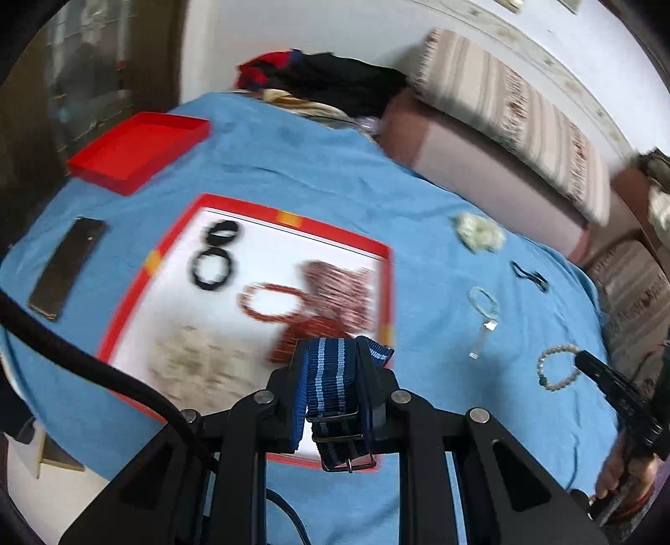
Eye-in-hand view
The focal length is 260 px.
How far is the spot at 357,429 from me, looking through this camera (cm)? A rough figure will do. roughly 9 centimeters
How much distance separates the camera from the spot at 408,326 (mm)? roughly 303 millimeters
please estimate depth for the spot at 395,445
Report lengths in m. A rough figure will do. roughly 0.06 meters
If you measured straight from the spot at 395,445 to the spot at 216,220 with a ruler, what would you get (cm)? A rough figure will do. roughly 32 centimeters
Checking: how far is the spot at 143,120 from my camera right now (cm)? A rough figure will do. roughly 40 centimeters
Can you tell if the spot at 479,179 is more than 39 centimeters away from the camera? yes
